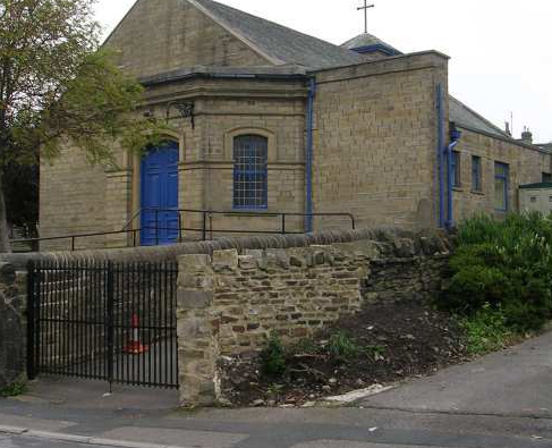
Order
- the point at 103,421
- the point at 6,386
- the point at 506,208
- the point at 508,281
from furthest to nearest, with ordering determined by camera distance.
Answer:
the point at 506,208 > the point at 508,281 > the point at 6,386 > the point at 103,421

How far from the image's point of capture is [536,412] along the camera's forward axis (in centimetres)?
871

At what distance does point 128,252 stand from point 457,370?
5.86 m

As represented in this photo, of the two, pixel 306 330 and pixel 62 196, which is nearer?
pixel 306 330

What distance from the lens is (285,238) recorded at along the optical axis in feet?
39.0

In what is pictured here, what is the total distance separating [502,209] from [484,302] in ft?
29.0

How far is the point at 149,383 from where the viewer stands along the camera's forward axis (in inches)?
425

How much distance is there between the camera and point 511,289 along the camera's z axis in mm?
13785

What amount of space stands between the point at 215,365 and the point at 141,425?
129 centimetres

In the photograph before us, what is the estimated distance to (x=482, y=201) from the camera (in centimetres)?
2053

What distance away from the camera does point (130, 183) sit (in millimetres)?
20648

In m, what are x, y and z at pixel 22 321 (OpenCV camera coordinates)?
(-4.00, 1.54, 11.86)

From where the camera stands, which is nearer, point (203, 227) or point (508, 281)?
point (508, 281)

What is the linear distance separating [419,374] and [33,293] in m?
6.09

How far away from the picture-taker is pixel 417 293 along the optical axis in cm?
1416

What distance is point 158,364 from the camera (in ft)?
39.1

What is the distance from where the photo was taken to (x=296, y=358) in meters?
10.8

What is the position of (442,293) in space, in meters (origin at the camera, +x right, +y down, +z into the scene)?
(3.16, 1.31, 14.59)

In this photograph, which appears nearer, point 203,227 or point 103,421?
point 103,421

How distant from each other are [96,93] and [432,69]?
25.2ft

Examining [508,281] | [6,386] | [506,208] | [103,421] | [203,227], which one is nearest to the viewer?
[103,421]

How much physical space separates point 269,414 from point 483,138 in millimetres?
13807

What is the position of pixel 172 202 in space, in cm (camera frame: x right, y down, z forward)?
(-273, -57, 1997)
